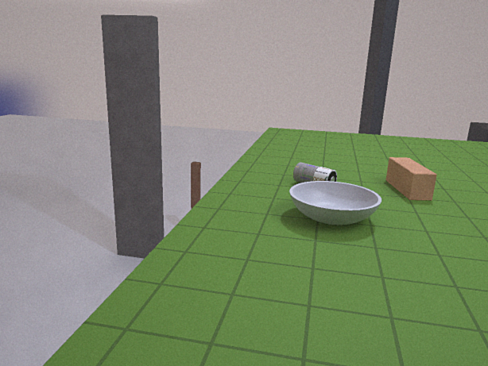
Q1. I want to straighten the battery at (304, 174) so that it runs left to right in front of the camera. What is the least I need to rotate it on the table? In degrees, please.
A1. 42

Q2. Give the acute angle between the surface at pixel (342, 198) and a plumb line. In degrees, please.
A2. 44

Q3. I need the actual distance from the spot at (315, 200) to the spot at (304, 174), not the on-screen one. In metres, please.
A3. 0.08

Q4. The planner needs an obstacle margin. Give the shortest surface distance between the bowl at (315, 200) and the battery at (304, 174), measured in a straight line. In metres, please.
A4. 0.04

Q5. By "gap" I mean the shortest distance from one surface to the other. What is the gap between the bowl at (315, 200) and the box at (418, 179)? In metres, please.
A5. 0.08

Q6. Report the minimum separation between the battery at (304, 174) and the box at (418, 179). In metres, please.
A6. 0.08

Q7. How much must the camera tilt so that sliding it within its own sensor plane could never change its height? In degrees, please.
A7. 73

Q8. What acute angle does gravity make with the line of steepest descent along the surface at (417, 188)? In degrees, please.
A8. 0

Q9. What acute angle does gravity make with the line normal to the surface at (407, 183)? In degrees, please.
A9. 90

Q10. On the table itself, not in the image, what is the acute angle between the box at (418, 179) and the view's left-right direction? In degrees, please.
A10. 89

